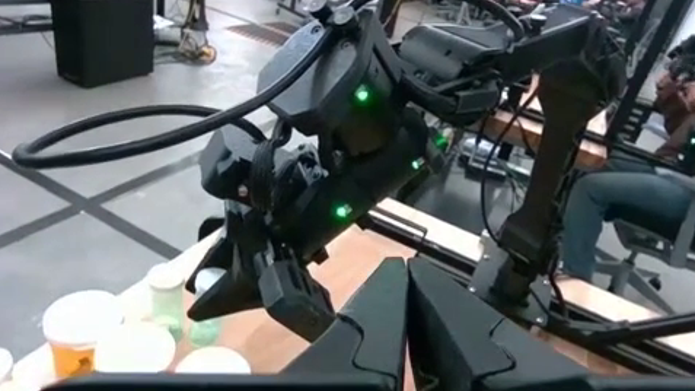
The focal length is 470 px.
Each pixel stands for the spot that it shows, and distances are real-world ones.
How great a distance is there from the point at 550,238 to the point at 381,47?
0.484 metres

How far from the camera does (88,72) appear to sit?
2954mm

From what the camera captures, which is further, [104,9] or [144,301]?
[104,9]

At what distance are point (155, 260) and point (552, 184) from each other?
164.1 centimetres

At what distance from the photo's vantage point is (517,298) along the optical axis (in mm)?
702

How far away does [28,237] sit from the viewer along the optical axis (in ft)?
5.998

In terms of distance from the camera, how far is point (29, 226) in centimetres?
187.6

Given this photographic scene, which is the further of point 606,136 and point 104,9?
point 104,9

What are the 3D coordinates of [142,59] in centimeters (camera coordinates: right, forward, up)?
(-138.9, 325.9, 92.4)

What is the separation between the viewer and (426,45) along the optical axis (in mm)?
291

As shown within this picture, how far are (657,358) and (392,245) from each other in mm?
429

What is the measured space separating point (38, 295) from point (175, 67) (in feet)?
7.740

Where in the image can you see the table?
(370, 257)

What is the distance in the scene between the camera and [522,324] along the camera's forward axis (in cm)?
69.1

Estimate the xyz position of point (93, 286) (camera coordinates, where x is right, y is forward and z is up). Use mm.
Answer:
(-889, 1688, -320)

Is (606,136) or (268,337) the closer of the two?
(268,337)

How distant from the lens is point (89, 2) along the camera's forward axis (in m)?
2.774

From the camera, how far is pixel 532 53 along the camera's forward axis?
337 mm
